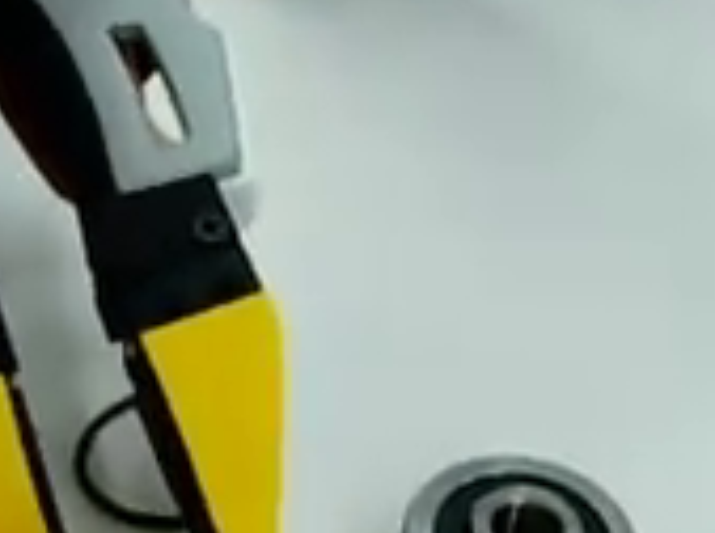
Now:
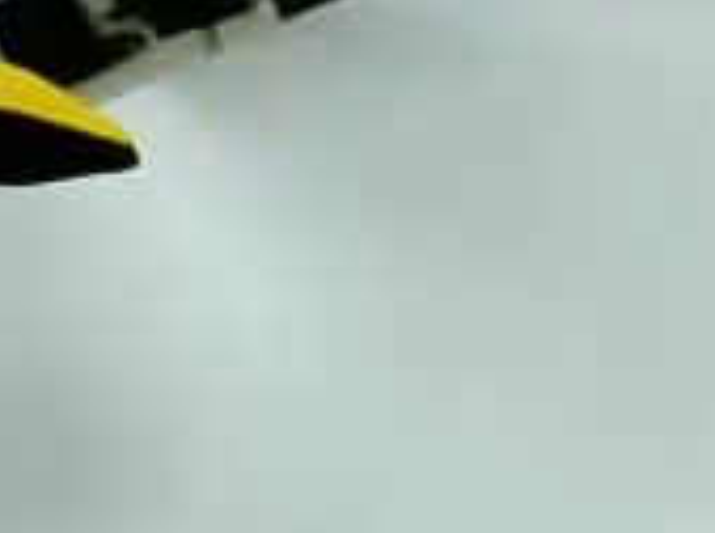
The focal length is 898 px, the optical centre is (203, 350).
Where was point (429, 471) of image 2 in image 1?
[444, 299]
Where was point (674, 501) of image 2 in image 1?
[637, 372]
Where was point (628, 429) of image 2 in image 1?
[610, 317]
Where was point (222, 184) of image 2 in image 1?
[300, 66]
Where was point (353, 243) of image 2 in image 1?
[410, 136]
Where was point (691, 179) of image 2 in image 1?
[701, 180]
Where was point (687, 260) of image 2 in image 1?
[683, 229]
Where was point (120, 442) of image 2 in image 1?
hidden
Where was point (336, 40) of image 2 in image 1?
out of view
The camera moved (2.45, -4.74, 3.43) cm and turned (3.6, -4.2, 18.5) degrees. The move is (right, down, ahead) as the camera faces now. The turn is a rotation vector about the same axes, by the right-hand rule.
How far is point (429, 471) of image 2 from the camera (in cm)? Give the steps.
Match in image 1: (444, 299)
Lens distortion: small
Without the rotation = (444, 299) rotated by (-3.6, 4.2, -18.5) degrees = (493, 268)
Disparity in y = 268 - 471 = -203 px
Pixels from centre = 268 - 350 = -82 px
Depth = (focal length × move down - pixels from centre × move ahead) / disparity = (898 × (-4.74) - (-82) × 3.43) / (-203) = (-4256.52 - (-281.26)) / (-203) = -3975.26 / (-203) = 19.6 cm
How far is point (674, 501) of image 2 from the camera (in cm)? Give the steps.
Match in image 1: (637, 372)
Lens distortion: too large to triangulate
Depth by eye ≈ 15.4 cm
